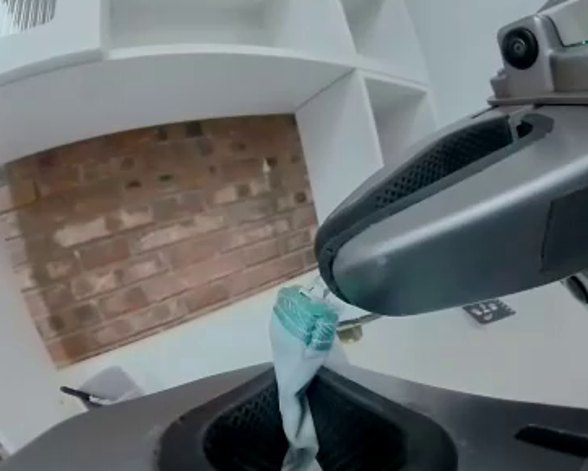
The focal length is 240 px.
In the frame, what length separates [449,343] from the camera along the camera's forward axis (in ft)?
1.191

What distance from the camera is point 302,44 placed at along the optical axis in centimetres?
46.8

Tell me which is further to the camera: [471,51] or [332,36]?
[471,51]

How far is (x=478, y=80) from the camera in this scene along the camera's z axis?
20.31 inches

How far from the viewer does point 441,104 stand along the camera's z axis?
59.0 centimetres

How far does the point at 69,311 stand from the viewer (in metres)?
0.412

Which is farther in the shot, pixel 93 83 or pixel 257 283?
pixel 257 283

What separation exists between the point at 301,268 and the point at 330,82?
1.646 feet

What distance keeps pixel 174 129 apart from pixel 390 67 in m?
0.507

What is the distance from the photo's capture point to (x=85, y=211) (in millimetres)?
433

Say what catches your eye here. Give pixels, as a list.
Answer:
- pouch (299, 452)

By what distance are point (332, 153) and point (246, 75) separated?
247 millimetres

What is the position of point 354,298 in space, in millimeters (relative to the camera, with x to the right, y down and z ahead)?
(17, 18, 67)

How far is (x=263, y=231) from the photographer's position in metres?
0.664

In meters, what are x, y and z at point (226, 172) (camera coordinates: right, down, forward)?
(-0.170, -0.160, 0.603)

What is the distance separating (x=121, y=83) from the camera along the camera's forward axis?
266 millimetres

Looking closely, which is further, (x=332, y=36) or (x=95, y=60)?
(x=332, y=36)

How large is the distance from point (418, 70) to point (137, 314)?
920 millimetres
